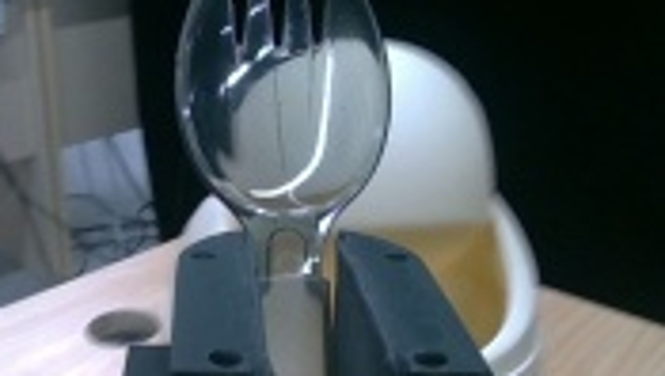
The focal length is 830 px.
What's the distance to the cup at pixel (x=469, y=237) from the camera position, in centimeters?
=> The cup at pixel (x=469, y=237) sits about 29.1 centimeters away.
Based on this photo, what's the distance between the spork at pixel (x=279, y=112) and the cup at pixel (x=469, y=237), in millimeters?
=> Around 187 millimeters.
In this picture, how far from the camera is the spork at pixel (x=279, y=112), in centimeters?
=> About 11.4 centimeters.
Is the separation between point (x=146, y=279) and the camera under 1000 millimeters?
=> yes
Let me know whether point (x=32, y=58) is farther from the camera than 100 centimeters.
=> yes
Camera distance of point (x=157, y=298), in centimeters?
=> The depth is 57.9 centimeters.
